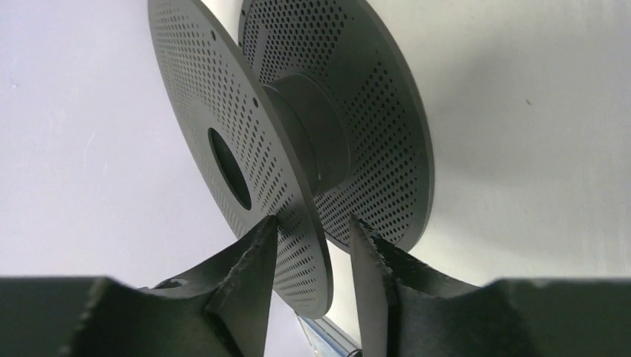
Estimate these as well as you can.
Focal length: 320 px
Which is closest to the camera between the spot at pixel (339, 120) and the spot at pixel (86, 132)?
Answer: The spot at pixel (339, 120).
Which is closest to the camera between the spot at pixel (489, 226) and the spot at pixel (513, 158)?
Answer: The spot at pixel (513, 158).
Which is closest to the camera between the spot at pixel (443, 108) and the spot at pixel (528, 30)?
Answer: The spot at pixel (528, 30).
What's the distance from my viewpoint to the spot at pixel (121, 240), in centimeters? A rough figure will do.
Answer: 42 cm.
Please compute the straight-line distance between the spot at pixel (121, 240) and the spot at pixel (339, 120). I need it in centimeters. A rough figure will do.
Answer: 39 cm.
